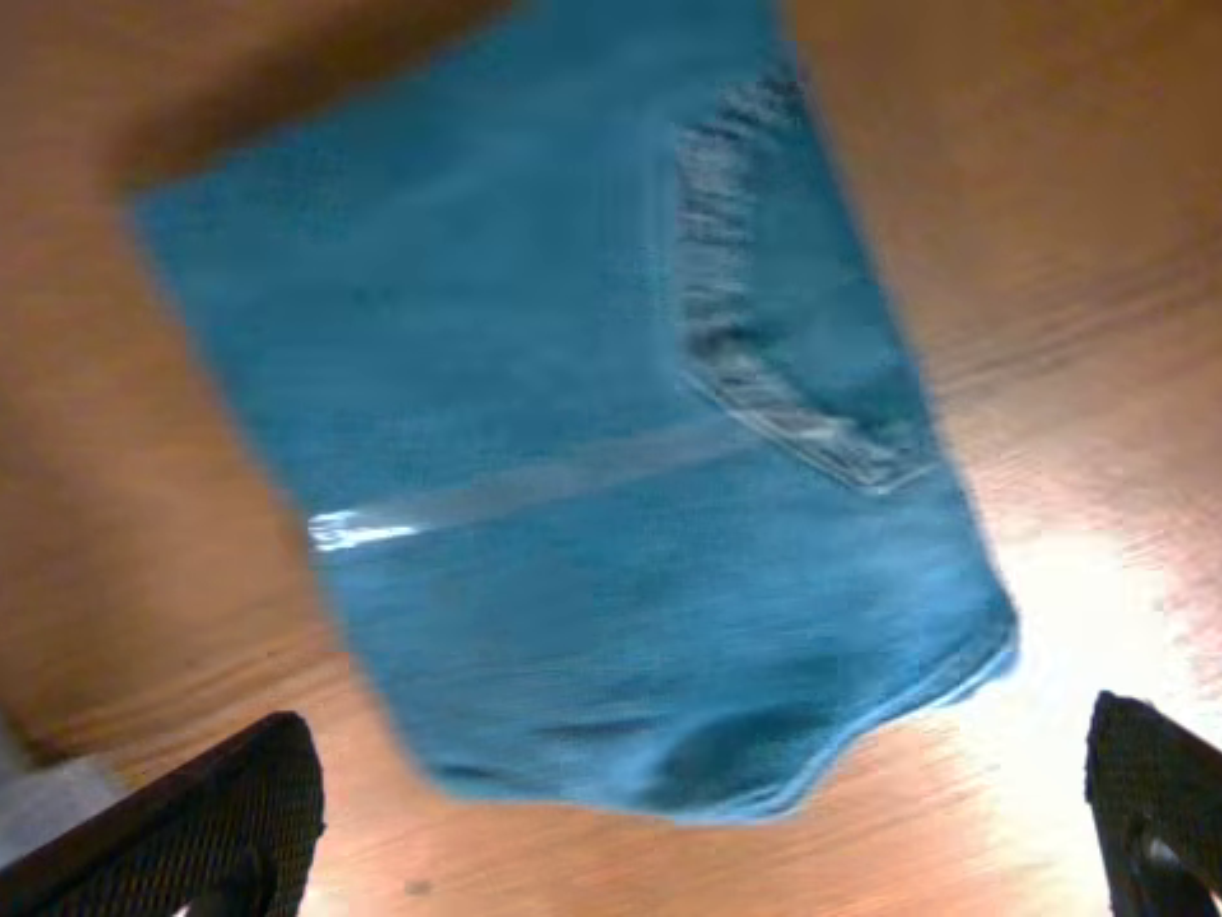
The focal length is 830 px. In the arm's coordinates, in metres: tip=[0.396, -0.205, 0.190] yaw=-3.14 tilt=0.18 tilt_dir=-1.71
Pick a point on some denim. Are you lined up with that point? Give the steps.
Denim: at (599, 459)
Spot straight below the gripper: (655, 426)
Error right in the picture ≈ -0.019 m
Error up in the picture ≈ -0.013 m
Picture right, in the arm's axes = (cos(yaw), sin(yaw)) = (cos(-3.14), sin(-3.14)) = (-1.000, -0.002)
Picture up, in the arm's axes = (-sin(yaw), cos(yaw)) = (0.002, -1.000)
Move = error right × picture right + error up × picture up = -0.019 × (-1.000, -0.002) + (-0.013) × (0.002, -1.000) = (0.019, 0.013) m
New position = tip + move = (0.396, -0.205) + (0.019, 0.013) = (0.415, -0.192) m
Length of the move = √(0.019² + 0.013²) = 0.023 m
Lined up (within 0.02 m)? 0.023 ≥ 0.02, so no
